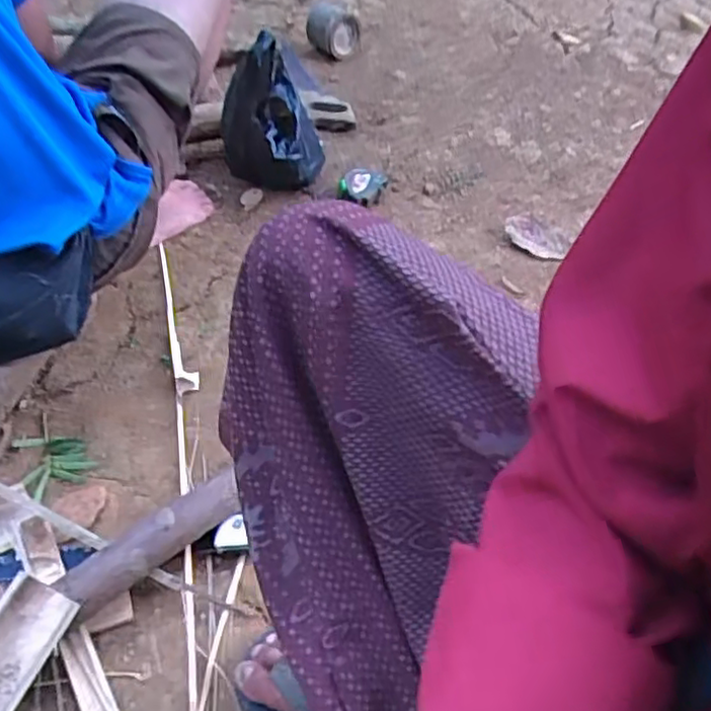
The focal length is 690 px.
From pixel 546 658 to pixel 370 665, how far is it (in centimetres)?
18.7

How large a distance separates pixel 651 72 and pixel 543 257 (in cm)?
68.0

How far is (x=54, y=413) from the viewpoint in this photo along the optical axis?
0.849m

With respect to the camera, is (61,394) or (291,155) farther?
(291,155)

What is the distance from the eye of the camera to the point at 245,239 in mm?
1087

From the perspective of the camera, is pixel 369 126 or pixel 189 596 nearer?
pixel 189 596

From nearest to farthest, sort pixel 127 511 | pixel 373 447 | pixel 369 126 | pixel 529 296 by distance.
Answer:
1. pixel 373 447
2. pixel 127 511
3. pixel 529 296
4. pixel 369 126

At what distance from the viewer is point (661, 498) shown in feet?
0.852

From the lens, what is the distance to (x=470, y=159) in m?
1.284

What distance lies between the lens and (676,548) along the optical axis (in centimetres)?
25.8

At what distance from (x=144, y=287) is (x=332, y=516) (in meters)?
0.693

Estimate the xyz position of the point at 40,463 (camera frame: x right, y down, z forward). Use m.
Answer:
(-0.365, 0.125, 0.799)

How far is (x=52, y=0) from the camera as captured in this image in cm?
154.8

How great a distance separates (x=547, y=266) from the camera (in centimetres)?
109.1

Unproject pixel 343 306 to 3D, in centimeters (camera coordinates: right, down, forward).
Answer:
(-0.6, -2.7, 37.8)

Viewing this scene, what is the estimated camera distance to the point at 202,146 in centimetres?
123.2

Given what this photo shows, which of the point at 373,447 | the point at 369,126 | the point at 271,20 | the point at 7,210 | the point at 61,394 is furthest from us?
the point at 271,20

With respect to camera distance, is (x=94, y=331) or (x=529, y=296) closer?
(x=94, y=331)

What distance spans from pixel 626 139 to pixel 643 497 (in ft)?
4.142

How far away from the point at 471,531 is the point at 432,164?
3.197 feet

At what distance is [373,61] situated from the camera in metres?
1.483

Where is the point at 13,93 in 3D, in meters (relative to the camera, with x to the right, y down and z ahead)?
(-0.304, -0.233, 0.615)

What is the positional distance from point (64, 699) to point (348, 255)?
0.509 meters
